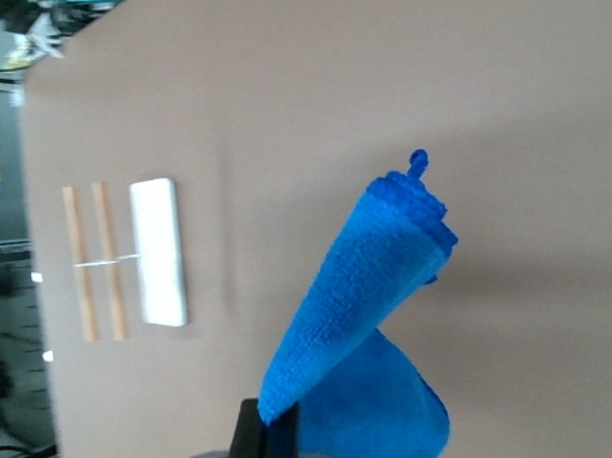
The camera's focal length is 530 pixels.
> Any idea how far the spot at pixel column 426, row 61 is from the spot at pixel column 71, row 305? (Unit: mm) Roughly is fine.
920 mm.
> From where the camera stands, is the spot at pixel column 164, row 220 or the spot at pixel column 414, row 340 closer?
The spot at pixel column 414, row 340.
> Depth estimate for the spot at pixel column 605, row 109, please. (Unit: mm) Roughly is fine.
421 mm.
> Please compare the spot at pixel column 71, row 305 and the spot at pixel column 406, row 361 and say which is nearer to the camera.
The spot at pixel column 406, row 361.
